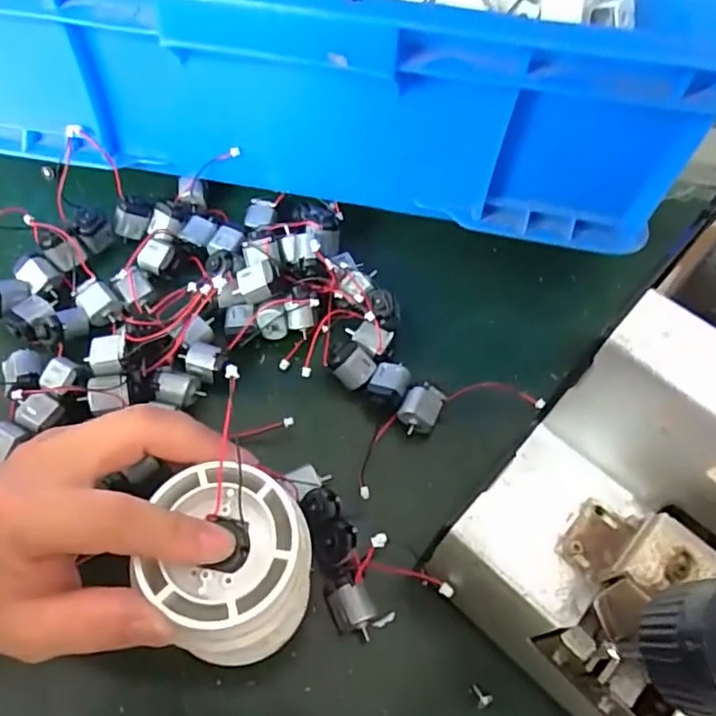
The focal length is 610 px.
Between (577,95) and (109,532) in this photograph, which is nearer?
(109,532)

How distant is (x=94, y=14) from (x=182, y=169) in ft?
0.33

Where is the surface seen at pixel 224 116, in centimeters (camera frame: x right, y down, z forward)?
(-7.9, -14.2, 34.7)

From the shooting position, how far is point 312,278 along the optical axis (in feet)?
1.06

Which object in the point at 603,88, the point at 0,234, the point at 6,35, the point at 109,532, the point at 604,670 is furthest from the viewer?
the point at 0,234

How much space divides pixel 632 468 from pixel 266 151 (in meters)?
0.28

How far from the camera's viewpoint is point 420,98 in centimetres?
28.9

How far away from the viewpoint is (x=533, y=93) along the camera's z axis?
0.892 feet

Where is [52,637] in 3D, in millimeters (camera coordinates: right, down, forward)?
(-98, 88, 190)

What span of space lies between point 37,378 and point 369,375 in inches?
6.63

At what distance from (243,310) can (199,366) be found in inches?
1.66

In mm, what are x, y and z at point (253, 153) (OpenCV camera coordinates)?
(-67, -131, 378)

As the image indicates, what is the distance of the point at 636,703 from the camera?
0.20 m

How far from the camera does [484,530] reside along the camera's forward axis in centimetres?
21.5

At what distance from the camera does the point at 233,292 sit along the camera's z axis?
1.077 feet

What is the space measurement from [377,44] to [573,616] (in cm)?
23.3

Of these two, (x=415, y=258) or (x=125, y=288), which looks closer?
(x=125, y=288)

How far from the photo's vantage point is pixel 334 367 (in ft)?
1.03

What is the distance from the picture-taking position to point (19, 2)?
0.28 m

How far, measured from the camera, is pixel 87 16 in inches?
10.76

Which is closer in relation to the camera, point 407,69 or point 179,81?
point 407,69

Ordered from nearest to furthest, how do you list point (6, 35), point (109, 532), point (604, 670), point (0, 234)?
point (109, 532), point (604, 670), point (6, 35), point (0, 234)

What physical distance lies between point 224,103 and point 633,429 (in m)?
0.27
